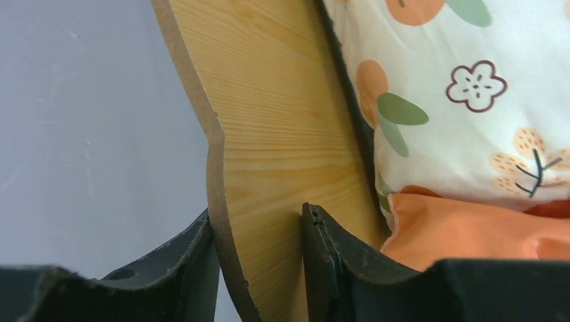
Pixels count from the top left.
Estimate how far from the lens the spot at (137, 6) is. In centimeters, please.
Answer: About 42.0 cm
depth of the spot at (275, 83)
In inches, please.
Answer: About 5.9 in
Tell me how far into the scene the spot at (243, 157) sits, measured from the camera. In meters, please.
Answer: About 0.117 m
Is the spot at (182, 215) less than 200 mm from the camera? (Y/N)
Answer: N
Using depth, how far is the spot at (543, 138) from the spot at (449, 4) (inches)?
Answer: About 3.0 in
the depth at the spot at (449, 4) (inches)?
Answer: About 6.0 in
